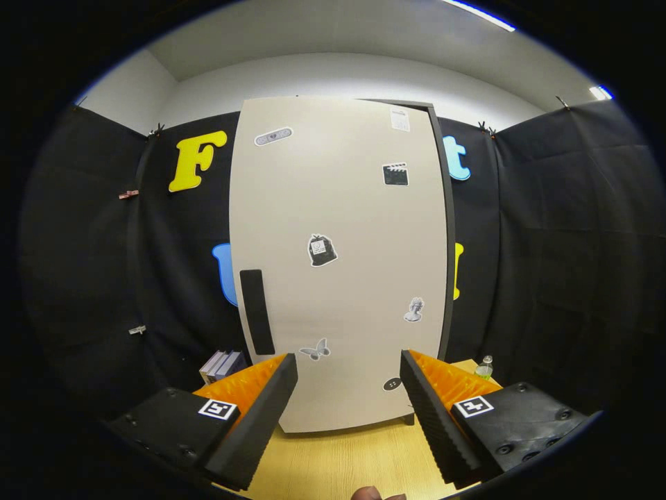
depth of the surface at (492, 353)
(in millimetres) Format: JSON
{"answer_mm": 919}

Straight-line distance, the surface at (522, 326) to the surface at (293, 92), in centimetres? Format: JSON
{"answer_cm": 173.5}

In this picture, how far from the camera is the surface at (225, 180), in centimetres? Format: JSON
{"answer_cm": 76.8}

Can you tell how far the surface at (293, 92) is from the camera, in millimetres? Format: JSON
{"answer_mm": 858}

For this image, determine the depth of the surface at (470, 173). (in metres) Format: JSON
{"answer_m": 0.904}

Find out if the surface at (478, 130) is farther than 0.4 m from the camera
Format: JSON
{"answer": true}

